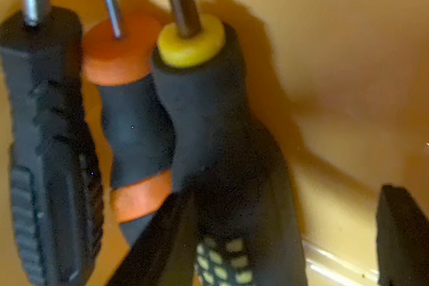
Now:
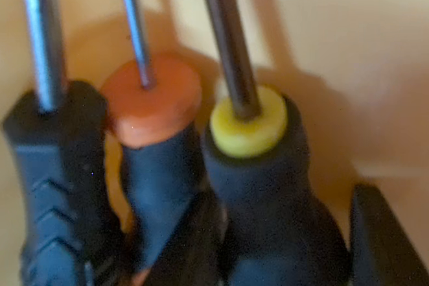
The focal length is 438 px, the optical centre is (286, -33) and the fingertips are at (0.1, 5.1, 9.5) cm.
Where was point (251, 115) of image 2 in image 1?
[193, 33]
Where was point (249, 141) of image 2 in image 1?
[192, 54]
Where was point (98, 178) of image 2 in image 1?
[77, 101]
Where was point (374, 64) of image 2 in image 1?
out of view
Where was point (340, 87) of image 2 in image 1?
[267, 15]
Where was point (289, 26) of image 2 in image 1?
out of view
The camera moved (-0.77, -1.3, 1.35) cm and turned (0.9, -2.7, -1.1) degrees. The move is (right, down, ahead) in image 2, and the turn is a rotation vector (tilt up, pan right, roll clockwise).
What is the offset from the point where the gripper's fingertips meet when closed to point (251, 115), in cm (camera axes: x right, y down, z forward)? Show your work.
In image 1: (193, 33)
Lens distortion: small
With the camera's turn undone = (193, 33) rotated by (-0.9, 2.7, 1.1) degrees = (213, 38)
Disparity in y = 38 - 115 = -77 px
Pixels from centre = 38 - (-33) = 71 px
Depth = (focal length * move down - pixels from centre * move ahead) / disparity = (438 * (-1.3) - 71 * 1.35) / (-77) = (-569.4 - 95.85) / (-77) = -665.25 / (-77) = 8.6 cm
Right of the camera: about -0.7 cm
Down from the camera: about 2.7 cm
Offset = (right, down, depth) - fingertips = (-0.7, 2.7, 8.6) - (0.1, 5.1, 9.5) = (-0.8, -2.4, -0.9) cm
Between the fingers? no
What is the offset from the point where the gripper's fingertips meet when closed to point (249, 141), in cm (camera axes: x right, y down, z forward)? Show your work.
In image 1: (192, 54)
Lens distortion: small
With the camera's turn undone = (192, 54) rotated by (-0.9, 2.7, 1.1) degrees = (211, 59)
Disparity in y = 59 - 141 = -82 px
Pixels from centre = 59 - (-33) = 92 px
Depth = (focal length * move down - pixels from centre * move ahead) / disparity = (438 * (-1.3) - 92 * 1.35) / (-82) = (-569.4 - 124.2) / (-82) = -693.6 / (-82) = 8.5 cm
Right of the camera: about -0.7 cm
Down from the camera: about 3.1 cm
Offset = (right, down, depth) - fingertips = (-0.7, 3.1, 8.5) - (0.1, 5.1, 9.5) = (-0.8, -2.0, -1.0) cm
Between the fingers? no
